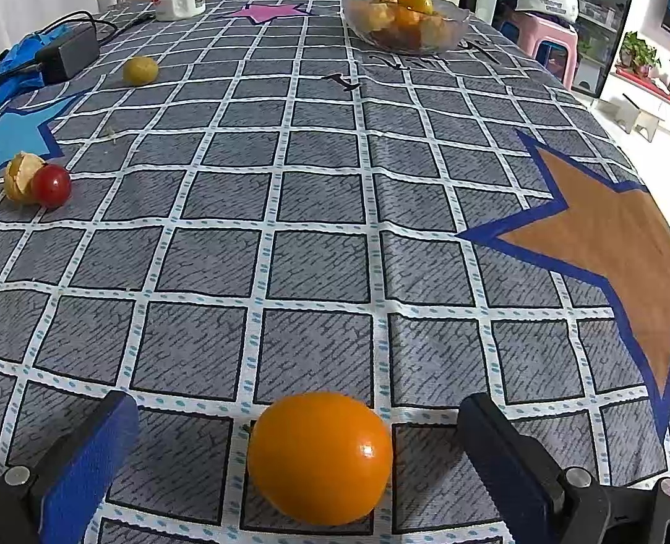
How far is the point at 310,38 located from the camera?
1.032 feet

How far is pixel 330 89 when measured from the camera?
241 mm

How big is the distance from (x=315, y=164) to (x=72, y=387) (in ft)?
0.48

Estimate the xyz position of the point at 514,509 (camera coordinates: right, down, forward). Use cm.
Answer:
(4.3, 5.3, 6.8)

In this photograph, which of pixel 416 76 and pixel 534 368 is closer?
pixel 534 368

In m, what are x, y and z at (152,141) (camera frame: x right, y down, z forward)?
(-0.103, -0.077, 0.192)

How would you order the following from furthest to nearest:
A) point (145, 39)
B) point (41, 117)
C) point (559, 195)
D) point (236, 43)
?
point (145, 39) > point (236, 43) > point (41, 117) > point (559, 195)

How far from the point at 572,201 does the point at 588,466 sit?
5.65 inches

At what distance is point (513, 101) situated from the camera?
0.25 metres

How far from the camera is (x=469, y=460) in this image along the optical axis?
0.10m

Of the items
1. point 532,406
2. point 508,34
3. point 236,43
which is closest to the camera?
point 532,406

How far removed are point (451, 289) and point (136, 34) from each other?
0.45 meters

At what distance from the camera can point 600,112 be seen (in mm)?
1695

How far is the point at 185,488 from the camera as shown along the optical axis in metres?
0.09

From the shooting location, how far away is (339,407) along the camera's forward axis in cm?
8.4

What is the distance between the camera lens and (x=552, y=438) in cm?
10.7

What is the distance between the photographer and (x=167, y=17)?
37.5cm

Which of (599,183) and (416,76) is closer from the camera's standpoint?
(599,183)

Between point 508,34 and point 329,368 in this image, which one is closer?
point 329,368

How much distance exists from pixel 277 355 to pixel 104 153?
16.6cm

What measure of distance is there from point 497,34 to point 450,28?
0.17 meters

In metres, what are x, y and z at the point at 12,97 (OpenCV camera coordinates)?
(-0.319, -0.185, 0.251)

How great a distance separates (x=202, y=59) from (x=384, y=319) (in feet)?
0.92
